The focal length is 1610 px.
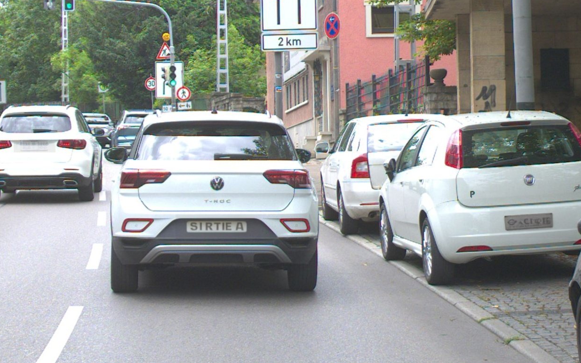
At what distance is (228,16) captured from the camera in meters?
76.4

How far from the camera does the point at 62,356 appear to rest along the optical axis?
10.4 meters

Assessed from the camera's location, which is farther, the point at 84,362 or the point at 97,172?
the point at 97,172

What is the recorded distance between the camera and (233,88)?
66.0 meters

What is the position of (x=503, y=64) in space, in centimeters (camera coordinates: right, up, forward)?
(330, 180, 2494)

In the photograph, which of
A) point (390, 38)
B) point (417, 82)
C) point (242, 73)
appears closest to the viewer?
point (417, 82)

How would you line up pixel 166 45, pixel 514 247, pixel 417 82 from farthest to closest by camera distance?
pixel 166 45
pixel 417 82
pixel 514 247

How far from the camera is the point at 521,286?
46.7ft

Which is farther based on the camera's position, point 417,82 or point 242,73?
point 242,73

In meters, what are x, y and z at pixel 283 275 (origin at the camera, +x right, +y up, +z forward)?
(-0.06, -0.76, 13.21)

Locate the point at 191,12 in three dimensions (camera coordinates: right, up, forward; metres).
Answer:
(-4.76, 8.05, 77.38)

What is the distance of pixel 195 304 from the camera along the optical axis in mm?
13110

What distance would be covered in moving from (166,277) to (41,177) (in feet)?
43.7

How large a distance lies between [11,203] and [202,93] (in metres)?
39.5

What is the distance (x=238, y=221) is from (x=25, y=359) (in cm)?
284

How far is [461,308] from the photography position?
43.0 ft

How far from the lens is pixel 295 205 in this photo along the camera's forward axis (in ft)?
41.9

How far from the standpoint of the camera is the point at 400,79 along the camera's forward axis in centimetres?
4186

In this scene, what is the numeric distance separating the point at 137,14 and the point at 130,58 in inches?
102

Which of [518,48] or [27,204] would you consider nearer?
[518,48]

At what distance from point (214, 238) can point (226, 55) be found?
58274 millimetres

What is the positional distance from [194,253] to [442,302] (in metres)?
2.25

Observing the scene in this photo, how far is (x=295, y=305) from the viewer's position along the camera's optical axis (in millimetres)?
13155
